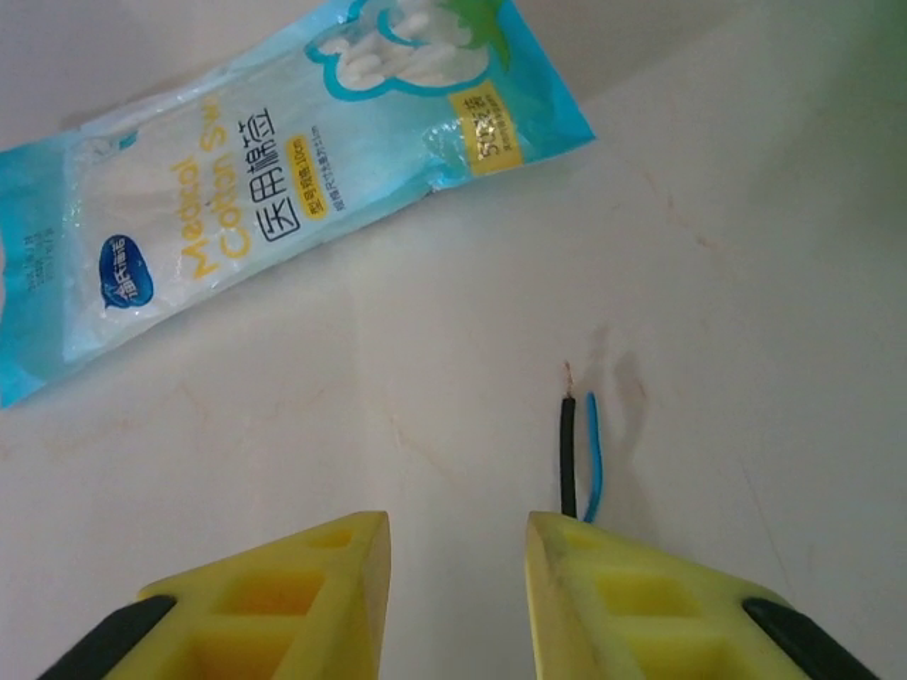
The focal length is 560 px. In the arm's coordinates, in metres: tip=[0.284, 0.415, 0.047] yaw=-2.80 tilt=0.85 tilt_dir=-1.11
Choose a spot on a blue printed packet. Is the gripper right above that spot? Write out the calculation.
Blue printed packet: at (376, 105)
Where the gripper would land: (476, 543)
Error right in the image ~ -0.024 m
Error up in the image ~ 0.111 m
Image right, in the arm's axes = (cos(yaw), sin(yaw)) = (cos(-2.80), sin(-2.80)) = (-0.942, -0.335)
Image up, in the arm's axes = (-sin(yaw), cos(yaw)) = (0.335, -0.942)
Move = error right * image right + error up * image up = -0.024 * (-0.942, -0.335) + 0.111 * (0.335, -0.942) = (0.060, -0.097) m
Goal = tip + move = (0.284, 0.415) + (0.060, -0.097) = (0.344, 0.318) m
Distance to move = sqrt(0.060**2 + (-0.097)**2) = 0.114 m
Lined up (within 0.02 m)? 0.114 >= 0.02, so no
